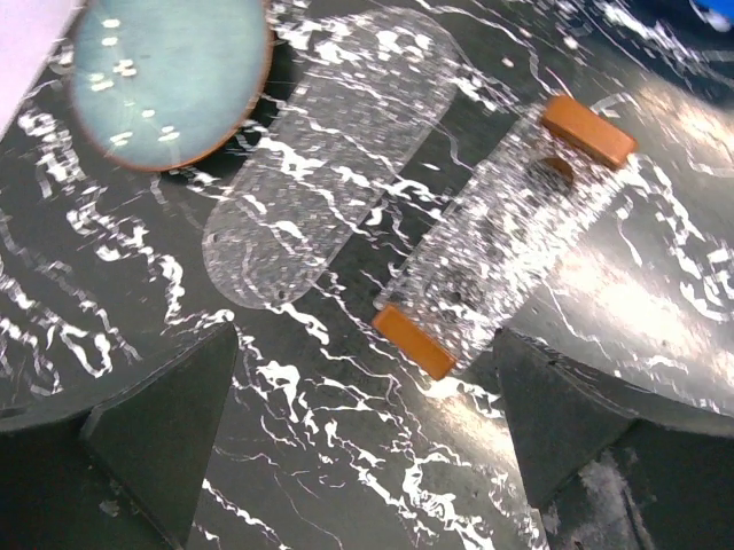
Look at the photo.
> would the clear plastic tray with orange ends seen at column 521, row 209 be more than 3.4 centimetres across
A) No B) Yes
B
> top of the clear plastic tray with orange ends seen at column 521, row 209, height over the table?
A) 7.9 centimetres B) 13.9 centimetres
A
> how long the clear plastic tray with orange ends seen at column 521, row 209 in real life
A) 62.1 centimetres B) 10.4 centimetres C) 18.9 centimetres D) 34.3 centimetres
C
